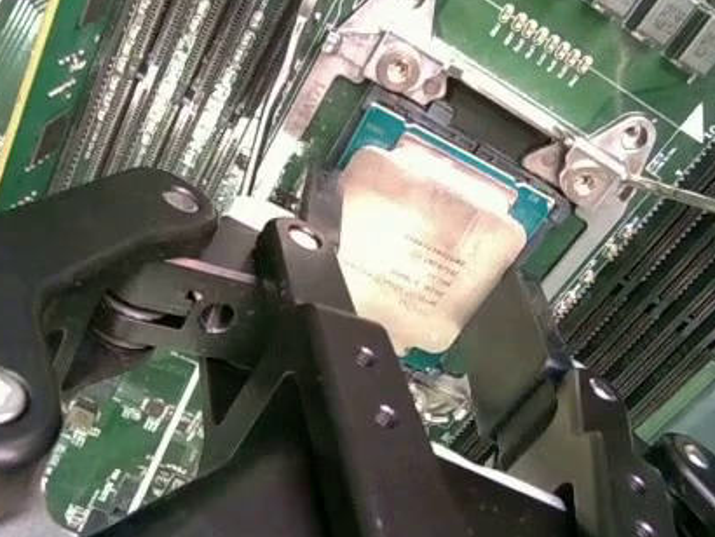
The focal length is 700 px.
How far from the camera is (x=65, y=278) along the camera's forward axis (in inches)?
3.17

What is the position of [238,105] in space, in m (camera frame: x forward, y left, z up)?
(0.146, 0.025, 0.034)

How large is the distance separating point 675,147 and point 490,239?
0.04m

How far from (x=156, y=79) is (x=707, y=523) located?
129 mm

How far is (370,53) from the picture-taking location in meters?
0.14

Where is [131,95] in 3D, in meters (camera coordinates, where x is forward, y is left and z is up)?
(0.145, 0.047, 0.036)

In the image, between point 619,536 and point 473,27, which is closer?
point 619,536

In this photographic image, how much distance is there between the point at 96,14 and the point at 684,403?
0.17 m

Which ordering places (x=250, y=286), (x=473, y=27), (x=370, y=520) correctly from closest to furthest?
(x=370, y=520), (x=250, y=286), (x=473, y=27)

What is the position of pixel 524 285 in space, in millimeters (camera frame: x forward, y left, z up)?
(146, -35, -4)

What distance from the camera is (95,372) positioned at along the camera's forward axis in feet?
0.35

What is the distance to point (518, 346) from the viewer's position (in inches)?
5.26

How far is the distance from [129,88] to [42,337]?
0.285 feet

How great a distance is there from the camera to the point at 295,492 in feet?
0.23

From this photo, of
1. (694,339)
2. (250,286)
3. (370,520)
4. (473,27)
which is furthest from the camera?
(694,339)

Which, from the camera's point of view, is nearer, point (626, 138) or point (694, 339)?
point (626, 138)

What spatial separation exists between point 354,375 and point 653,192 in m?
0.09

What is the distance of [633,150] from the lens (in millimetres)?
148

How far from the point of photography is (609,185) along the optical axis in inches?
5.80

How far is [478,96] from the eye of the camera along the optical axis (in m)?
0.14

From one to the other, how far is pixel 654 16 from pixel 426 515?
11.0 centimetres

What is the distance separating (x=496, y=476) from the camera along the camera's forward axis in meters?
0.09

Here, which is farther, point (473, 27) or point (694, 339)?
point (694, 339)
